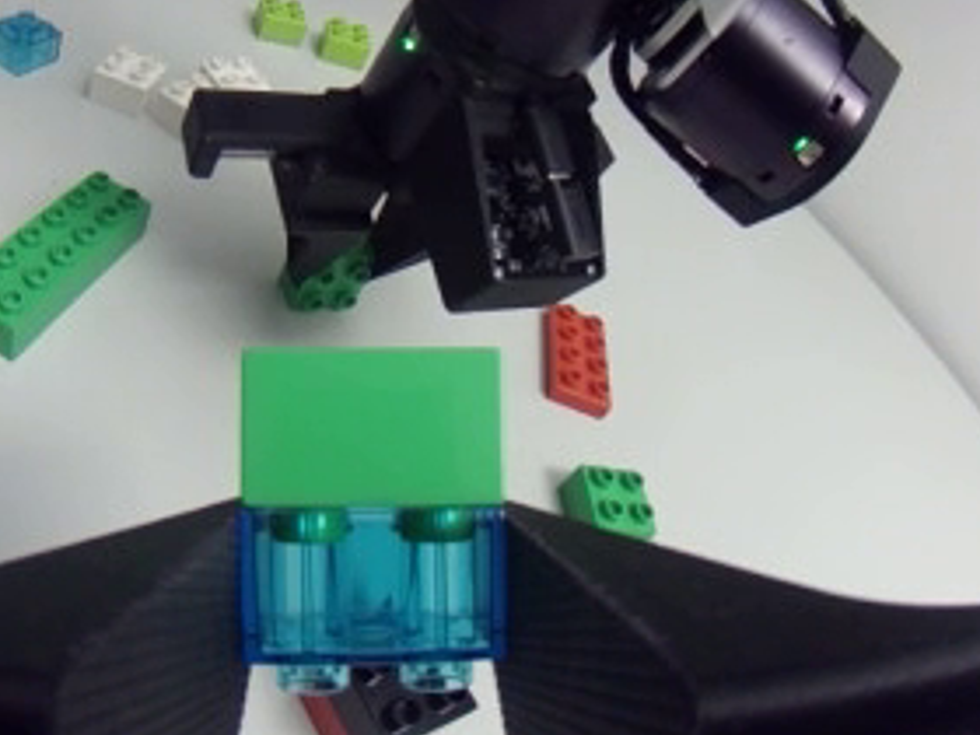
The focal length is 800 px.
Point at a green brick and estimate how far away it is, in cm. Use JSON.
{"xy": [376, 428], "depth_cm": 9.6}
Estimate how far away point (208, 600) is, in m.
0.078
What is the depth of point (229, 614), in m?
0.084
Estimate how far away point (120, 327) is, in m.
0.299
